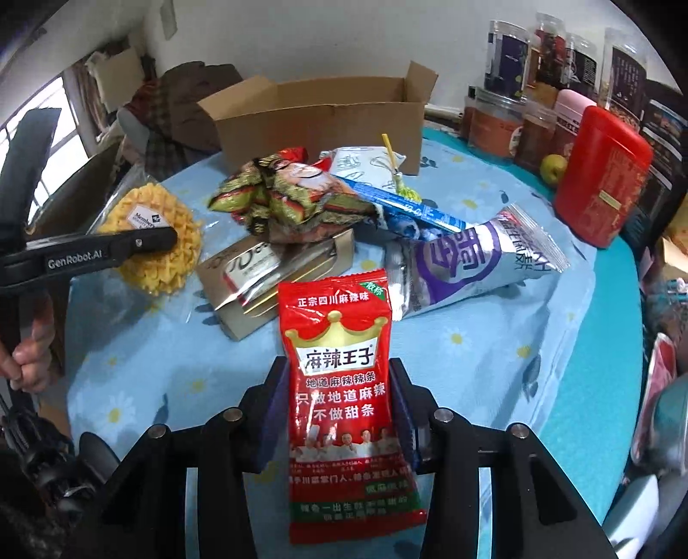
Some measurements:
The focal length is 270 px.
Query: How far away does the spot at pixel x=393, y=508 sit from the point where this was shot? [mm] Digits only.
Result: 71
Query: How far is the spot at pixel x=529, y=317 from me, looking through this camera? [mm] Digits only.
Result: 148
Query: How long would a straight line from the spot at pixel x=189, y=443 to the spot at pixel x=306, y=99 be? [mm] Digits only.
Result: 491
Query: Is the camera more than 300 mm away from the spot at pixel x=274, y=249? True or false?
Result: False
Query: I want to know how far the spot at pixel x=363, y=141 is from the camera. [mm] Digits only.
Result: 234
